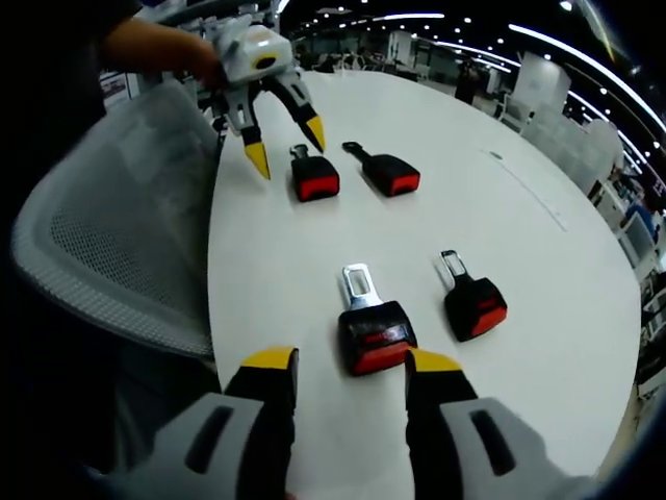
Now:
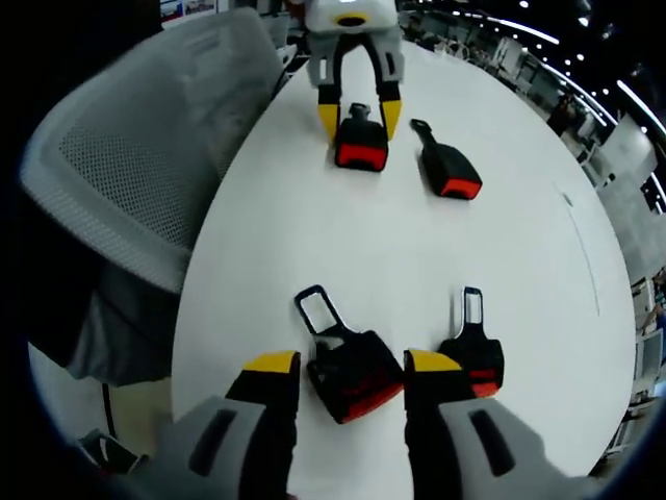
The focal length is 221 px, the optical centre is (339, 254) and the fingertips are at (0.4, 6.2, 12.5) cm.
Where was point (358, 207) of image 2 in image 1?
[330, 228]
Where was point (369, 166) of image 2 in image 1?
[327, 193]
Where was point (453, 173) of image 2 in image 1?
[394, 174]
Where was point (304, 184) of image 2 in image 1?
[280, 227]
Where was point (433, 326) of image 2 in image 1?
[430, 289]
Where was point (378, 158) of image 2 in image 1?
[332, 184]
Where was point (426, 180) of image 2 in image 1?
[375, 188]
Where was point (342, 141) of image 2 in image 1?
[300, 180]
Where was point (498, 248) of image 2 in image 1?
[454, 215]
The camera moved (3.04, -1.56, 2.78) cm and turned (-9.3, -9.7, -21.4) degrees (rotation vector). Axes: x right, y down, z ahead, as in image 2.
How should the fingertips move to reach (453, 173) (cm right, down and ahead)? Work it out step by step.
Same point in image 1: (394, 174)
Lens distortion: too large to triangulate
Depth ≈ 18.3 cm
Right of the camera ≈ 11.0 cm
Down from the camera ≈ -7.9 cm
From the fingertips = (right, down, depth) - fingertips = (11.0, -7.9, 18.3) - (0.4, 6.2, 12.5) = (10.6, -14.1, 5.8) cm
Would closing now pinch that exact spot? no
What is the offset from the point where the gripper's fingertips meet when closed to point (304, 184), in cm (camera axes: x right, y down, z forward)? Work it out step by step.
Same point in image 1: (280, 227)
Lens distortion: small
Without the rotation = (280, 227) rotated by (9.3, 9.7, 21.4) degrees = (337, 178)
Disparity in x = 337 - 304 = 33 px
Pixels from centre = 337 - 339 = -2 px
Depth = (focal length * move right - pixels from centre * move ahead) / disparity = (221 * 3.04 - (-2) * 2.78) / 33 = (671.84 - (-5.56)) / 33 = 677.4 / 33 = 20.5 cm
Right of the camera ≈ -3.4 cm
Down from the camera ≈ -6.8 cm
From the fingertips = (right, down, depth) - fingertips = (-3.4, -6.8, 20.5) - (0.4, 6.2, 12.5) = (-3.8, -13.0, 8.0) cm
Would closing now pinch that exact spot? no
